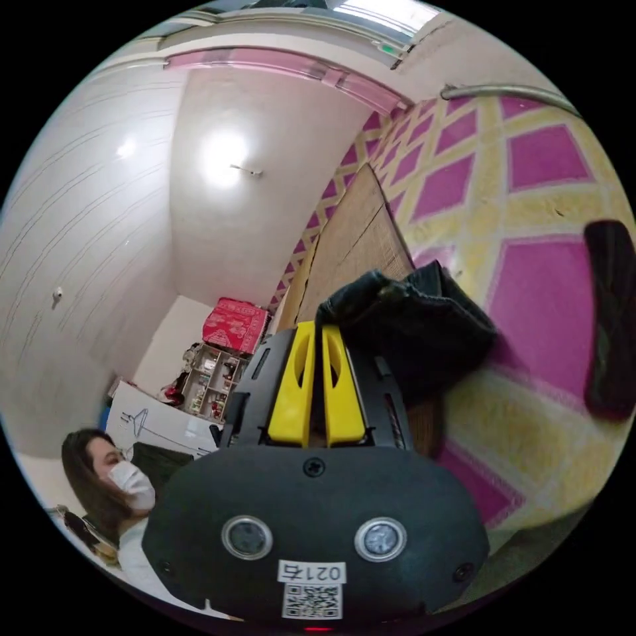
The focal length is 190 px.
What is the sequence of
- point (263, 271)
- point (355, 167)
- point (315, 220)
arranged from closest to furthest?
point (355, 167)
point (315, 220)
point (263, 271)

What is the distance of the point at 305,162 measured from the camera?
57.37 inches

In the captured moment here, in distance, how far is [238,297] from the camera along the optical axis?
345.5cm

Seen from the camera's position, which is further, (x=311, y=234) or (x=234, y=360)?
(x=234, y=360)

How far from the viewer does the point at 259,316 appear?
350.6cm

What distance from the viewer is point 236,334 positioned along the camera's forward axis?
10.694ft

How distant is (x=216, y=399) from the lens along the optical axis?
2.94m

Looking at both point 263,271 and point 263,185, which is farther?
point 263,271

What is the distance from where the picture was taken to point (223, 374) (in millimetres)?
3185

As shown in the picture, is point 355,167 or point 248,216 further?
point 248,216

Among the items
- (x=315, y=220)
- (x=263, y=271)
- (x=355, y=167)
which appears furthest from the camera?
(x=263, y=271)

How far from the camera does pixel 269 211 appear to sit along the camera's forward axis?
1.97 metres

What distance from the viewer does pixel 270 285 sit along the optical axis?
10.128 ft

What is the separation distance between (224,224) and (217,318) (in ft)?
6.08

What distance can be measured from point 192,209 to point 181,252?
3.110 ft

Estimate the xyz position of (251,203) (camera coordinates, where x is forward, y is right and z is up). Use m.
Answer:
(1.884, -0.822, 1.428)

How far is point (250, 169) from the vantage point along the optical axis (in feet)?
4.98

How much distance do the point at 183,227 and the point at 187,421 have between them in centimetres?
290.8

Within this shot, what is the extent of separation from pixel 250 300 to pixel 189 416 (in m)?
2.33

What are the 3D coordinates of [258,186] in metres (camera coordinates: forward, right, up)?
(1.696, -0.686, 1.524)

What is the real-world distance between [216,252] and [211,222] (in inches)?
21.77

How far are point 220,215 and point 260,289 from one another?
4.754 feet

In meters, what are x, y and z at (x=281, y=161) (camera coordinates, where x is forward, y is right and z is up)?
(1.454, -0.388, 1.630)
